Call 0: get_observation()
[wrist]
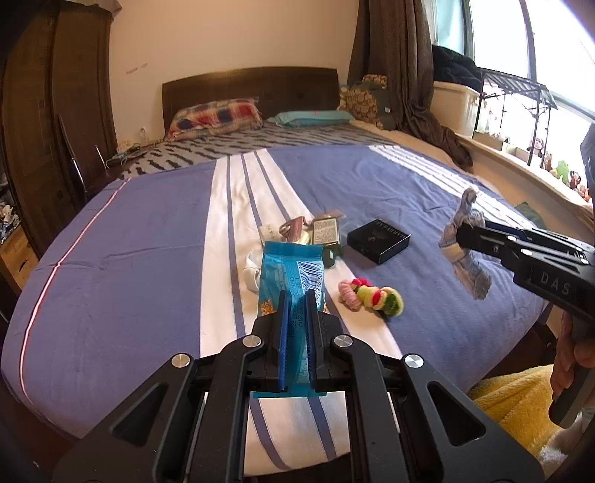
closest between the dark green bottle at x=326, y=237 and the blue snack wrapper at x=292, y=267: the blue snack wrapper
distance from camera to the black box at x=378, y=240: 32.1cm
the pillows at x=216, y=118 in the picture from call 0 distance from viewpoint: 127.6cm
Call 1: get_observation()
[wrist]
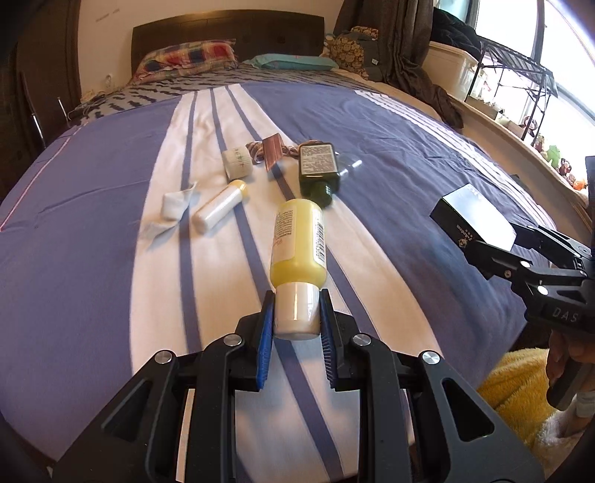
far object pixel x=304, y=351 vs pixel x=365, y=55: pixel x=365, y=55
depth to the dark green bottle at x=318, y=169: 21.5cm
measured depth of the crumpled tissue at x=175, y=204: 18.5cm
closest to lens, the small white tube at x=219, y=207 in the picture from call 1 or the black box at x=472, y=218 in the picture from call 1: the black box
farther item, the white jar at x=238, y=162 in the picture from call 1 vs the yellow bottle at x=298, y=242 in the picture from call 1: the white jar
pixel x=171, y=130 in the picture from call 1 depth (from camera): 34.4cm
